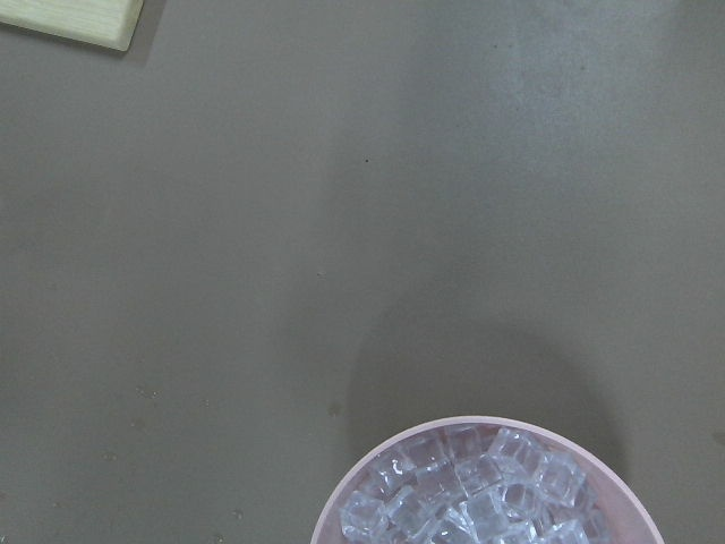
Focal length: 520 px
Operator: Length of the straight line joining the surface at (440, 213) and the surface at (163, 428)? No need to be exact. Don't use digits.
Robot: twenty-eight centimetres
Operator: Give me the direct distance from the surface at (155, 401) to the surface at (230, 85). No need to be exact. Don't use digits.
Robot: twenty-six centimetres
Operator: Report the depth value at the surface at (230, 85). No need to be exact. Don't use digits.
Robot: forty-three centimetres
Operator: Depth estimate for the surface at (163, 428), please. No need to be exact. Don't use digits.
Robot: forty-two centimetres
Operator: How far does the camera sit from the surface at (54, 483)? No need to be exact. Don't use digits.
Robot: forty-three centimetres
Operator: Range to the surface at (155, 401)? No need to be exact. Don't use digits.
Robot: forty-two centimetres
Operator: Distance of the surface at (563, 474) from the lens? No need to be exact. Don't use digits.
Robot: thirty-one centimetres
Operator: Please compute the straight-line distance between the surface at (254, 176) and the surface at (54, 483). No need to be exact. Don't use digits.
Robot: thirty centimetres
